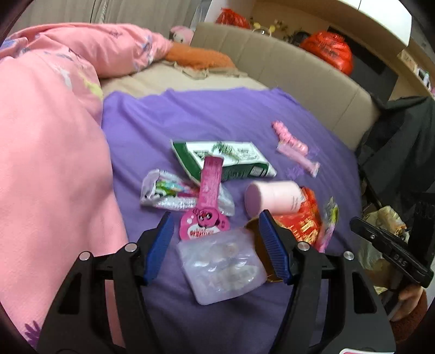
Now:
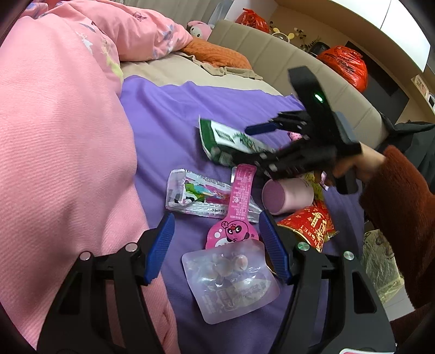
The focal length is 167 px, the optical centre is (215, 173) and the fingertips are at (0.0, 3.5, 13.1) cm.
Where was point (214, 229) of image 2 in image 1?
[186, 216]
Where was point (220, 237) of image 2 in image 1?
[192, 223]
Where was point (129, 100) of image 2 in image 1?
[110, 115]
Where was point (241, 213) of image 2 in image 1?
[211, 200]
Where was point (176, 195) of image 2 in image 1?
[146, 192]
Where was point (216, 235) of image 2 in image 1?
[189, 222]
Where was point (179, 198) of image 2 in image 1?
[149, 194]
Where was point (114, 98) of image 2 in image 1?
[89, 120]
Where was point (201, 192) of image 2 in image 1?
[171, 188]
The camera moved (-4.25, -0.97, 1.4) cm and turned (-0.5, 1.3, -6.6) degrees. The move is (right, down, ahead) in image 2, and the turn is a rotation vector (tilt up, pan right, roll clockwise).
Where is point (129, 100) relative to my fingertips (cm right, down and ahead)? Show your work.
Match in image 1: (110, 115)
Lens distortion: too large to triangulate
Depth ≈ 24.5 cm
Right of the camera ≈ -15.3 cm
Down from the camera ≈ -12.9 cm
From the fingertips = (right, down, depth) - fingertips = (-15.3, -12.9, 24.5) - (0.0, 3.5, 13.1) = (-15.3, -16.4, 11.4) cm
Between the fingers? no
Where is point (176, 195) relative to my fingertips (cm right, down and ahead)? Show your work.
Match in image 1: (146, 192)
Lens distortion: too large to triangulate
Depth ≈ 15.2 cm
Right of the camera ≈ -3.7 cm
Down from the camera ≈ 2.0 cm
From the fingertips = (right, down, depth) - fingertips = (-3.7, 2.0, 15.2) - (0.0, 3.5, 13.1) = (-3.7, -1.5, 2.1) cm
Between the fingers? no
